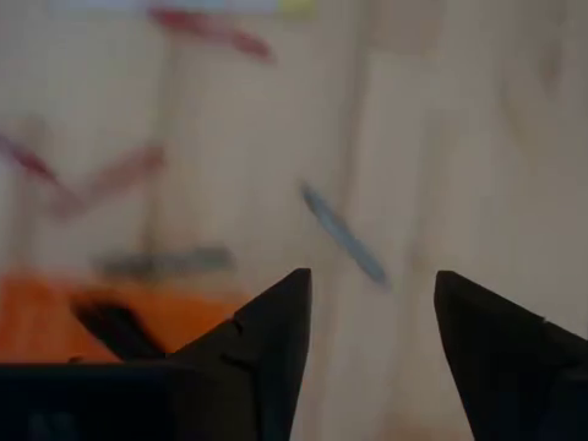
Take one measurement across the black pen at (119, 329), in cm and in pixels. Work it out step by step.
Actual size: about 2.8 cm
Endpoints: (105, 344), (135, 314)
Size in pixels = sqrt((135 - 105)^2 + (344 - 314)^2) = 42 px
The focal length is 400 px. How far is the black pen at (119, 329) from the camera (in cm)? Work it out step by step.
Distance from the camera = focal length * actual size / size in pixels = 400 * 2.8 / 42 = 26.7 cm
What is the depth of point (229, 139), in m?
0.273
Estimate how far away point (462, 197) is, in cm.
28.7
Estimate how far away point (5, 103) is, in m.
0.260
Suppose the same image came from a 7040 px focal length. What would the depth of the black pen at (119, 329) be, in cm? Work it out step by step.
Distance from the camera = focal length * actual size / size in pixels = 7040 * 2.8 / 42 = 469.3 cm
